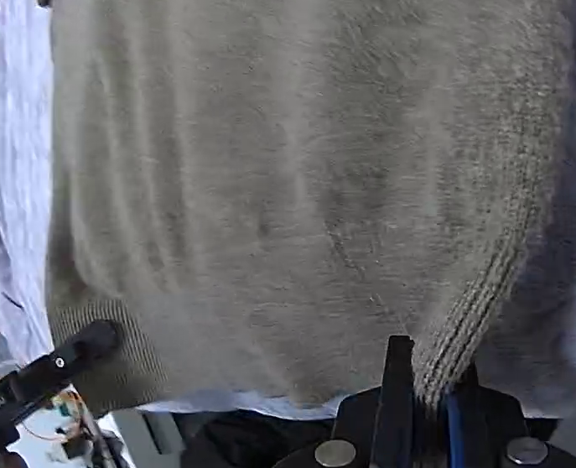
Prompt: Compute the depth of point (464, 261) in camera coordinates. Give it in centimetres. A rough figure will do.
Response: 12

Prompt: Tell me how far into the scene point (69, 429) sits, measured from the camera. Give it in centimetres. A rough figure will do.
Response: 129

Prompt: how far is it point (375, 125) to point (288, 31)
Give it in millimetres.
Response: 43

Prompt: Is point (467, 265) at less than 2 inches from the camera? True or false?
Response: false

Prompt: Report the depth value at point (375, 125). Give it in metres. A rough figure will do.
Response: 0.13

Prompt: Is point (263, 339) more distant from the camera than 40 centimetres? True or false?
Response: false

